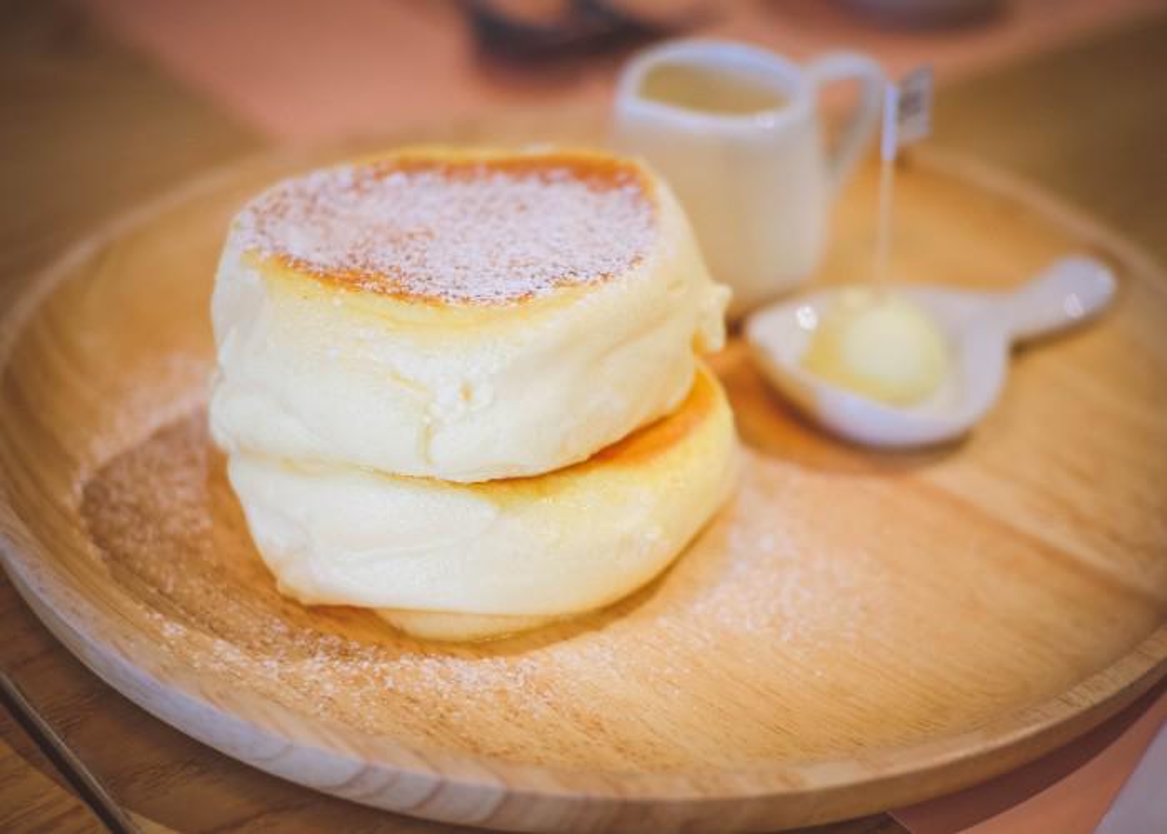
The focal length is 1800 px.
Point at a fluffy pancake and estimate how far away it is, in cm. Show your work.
Location: (455, 314)
Opposite edges: (215, 339), (726, 289)
Size in the image = √((726 − 215)² + (339 − 289)²) = 513 px
Real size ≈ 10.7 cm
Depth = focal length × real size / size in the image = 1800 × 10.7 / 513 = 37.5 cm
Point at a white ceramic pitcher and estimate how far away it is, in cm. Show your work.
Location: (749, 157)
Opposite edges: (686, 40), (812, 271)
Size in the image = √((812 − 686)² + (271 − 40)²) = 263 px
Real size ≈ 6.8 cm
Depth = focal length × real size / size in the image = 1800 × 6.8 / 263 = 46.5 cm
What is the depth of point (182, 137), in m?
0.57
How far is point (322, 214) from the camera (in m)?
0.40
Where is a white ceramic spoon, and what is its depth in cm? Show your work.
Location: (966, 344)
Opposite edges: (782, 391), (1109, 301)
Size in the image = √((1109 − 782)² + (391 − 301)²) = 339 px
Real size ≈ 8.8 cm
Depth = focal length × real size / size in the image = 1800 × 8.8 / 339 = 46.7 cm
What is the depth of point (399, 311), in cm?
36.8
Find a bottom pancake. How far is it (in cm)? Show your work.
Location: (494, 529)
Opposite edges: (264, 559), (729, 489)
Size in the image = √((729 − 264)² + (559 − 489)²) = 470 px
Real size ≈ 9.8 cm
Depth = focal length × real size / size in the image = 1800 × 9.8 / 470 = 37.5 cm
